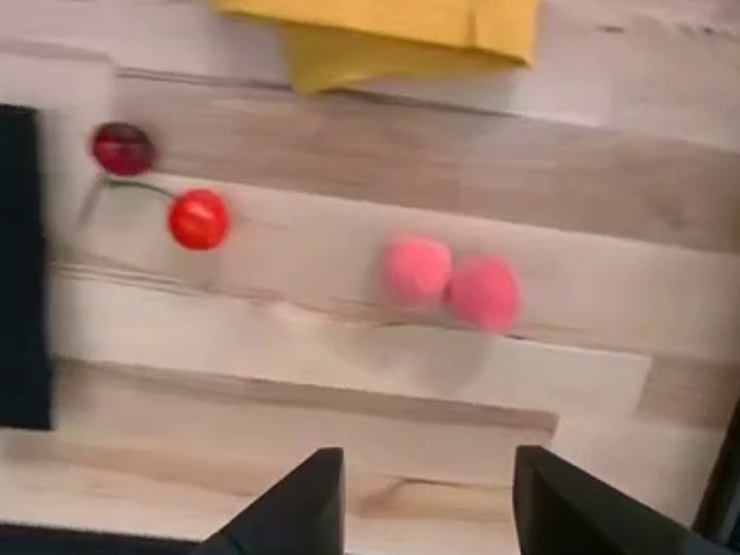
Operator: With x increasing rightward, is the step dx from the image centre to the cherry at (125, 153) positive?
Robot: No
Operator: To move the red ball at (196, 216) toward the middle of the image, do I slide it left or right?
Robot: Right
